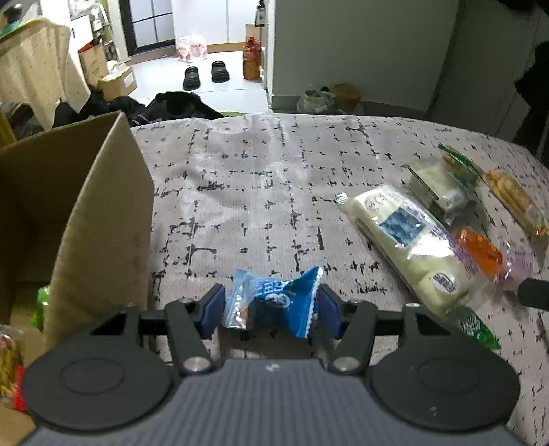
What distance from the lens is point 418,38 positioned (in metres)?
0.84

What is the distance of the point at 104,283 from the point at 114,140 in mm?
85

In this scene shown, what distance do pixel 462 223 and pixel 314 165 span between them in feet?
0.53

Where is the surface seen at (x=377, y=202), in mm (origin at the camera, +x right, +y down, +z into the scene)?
(84, -21, 191)

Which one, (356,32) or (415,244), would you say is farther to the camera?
(356,32)

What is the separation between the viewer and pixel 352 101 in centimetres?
103.2

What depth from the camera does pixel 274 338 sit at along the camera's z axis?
5.86 inches

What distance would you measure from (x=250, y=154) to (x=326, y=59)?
1062 millimetres

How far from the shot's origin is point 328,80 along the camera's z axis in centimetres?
107.7

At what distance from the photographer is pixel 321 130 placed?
27.2cm

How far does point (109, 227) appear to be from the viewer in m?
0.12

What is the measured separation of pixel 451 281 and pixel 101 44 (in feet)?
6.57

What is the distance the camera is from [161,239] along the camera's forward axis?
19.3 centimetres

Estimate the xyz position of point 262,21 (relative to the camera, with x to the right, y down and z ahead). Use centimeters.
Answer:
(-5.1, -110.9, 103.3)

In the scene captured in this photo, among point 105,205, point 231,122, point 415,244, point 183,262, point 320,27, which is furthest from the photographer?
point 320,27

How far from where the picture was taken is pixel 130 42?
1933 mm

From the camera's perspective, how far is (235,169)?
24.1 centimetres

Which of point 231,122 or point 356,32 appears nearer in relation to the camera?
point 231,122

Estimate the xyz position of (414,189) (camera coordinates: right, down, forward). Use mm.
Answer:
(139, -38, 220)

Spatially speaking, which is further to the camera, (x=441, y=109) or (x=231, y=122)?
(x=441, y=109)

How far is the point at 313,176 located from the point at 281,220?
0.06 m

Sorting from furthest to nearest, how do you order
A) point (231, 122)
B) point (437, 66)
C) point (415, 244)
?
point (437, 66), point (231, 122), point (415, 244)

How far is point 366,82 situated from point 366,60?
0.407 feet
